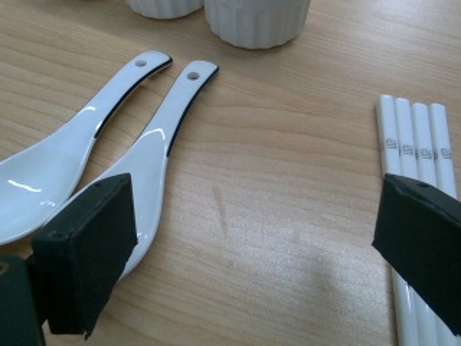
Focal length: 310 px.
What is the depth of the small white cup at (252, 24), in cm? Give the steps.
Real size ≈ 5.4 cm
Endpoints: (209, 24), (303, 24)
Size in pixels = 303 - 209 = 94 px
Depth = focal length * real size / size in pixels = 310 * 5.4 / 94 = 17.8 cm
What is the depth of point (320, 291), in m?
0.124
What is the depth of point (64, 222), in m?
0.069
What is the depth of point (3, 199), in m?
0.131
